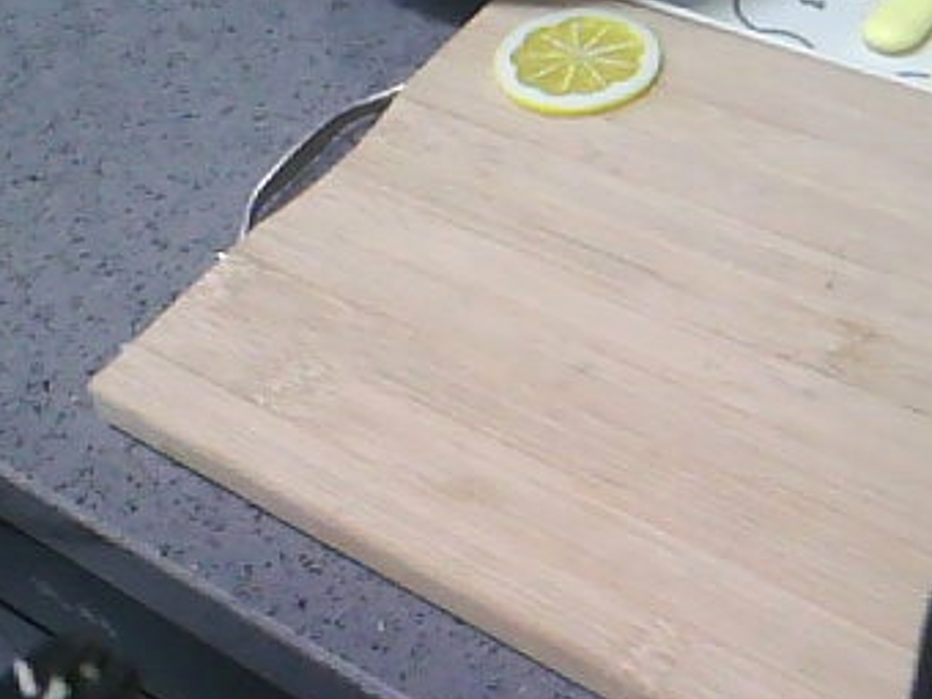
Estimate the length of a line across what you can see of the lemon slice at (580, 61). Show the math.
Physical span ≈ 5.8 cm
Edges: (494, 61), (659, 61)
Span in the image = 659 − 494 = 165 px
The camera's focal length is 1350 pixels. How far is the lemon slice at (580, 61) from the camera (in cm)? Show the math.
Distance from the camera = focal length × physical span / span in the image = 1350 × 5.8 / 165 = 47.5 cm
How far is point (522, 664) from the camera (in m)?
0.344
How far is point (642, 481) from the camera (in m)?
0.360
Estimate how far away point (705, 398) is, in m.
0.375
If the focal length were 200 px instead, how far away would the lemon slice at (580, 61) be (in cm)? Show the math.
Distance from the camera = focal length × physical span / span in the image = 200 × 5.8 / 165 = 7.0 cm
